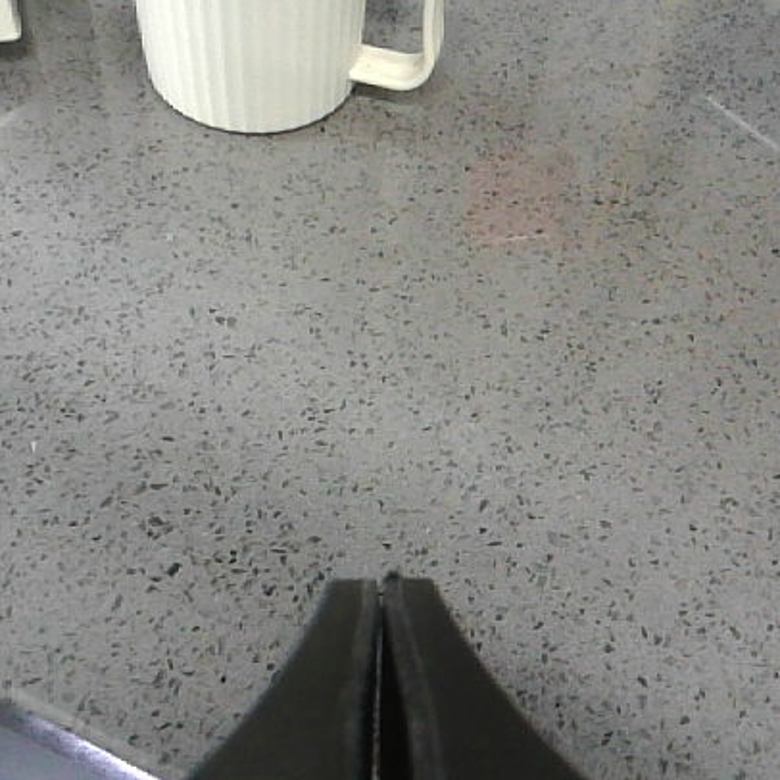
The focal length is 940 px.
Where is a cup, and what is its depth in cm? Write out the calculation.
Pixel: (248, 56)
Edge pixels: (146, 56), (437, 56)
Apparent span = 437 - 146 = 291 px
Real span ~ 9.7 cm
Distance from the camera = focal length * real span / apparent span = 940 * 9.7 / 291 = 31.3 cm
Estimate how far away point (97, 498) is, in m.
0.242
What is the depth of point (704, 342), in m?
0.288
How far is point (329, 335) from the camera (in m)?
0.279
